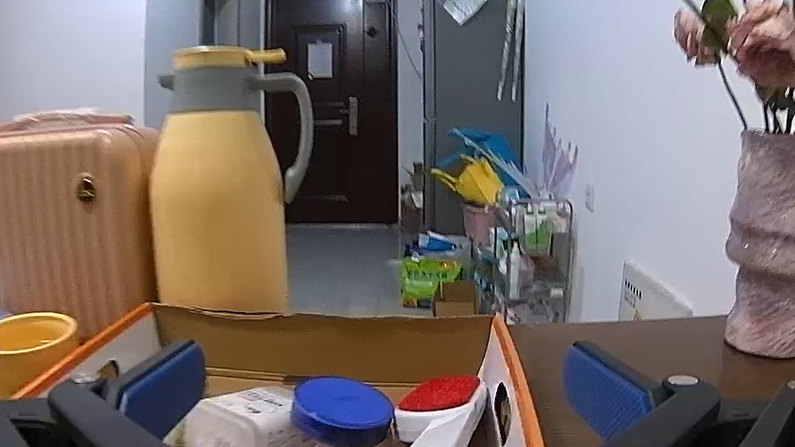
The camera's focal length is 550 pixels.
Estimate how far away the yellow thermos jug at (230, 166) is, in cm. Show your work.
Actual span ≈ 25.4 cm
Edge pixels: (219, 309), (241, 47)
Span in the image = √((241 - 219)² + (309 - 47)²) = 263 px
Distance from the camera = focal length × actual span / span in the image = 550 × 25.4 / 263 = 53.1 cm
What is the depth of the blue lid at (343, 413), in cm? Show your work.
Actual span ≈ 6.2 cm
Edge pixels: (293, 404), (391, 422)
Span in the image = √((391 - 293)² + (422 - 404)²) = 100 px
Distance from the camera = focal length × actual span / span in the image = 550 × 6.2 / 100 = 34.1 cm
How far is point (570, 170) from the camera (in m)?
2.071
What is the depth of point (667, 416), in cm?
7.5
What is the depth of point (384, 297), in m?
3.099
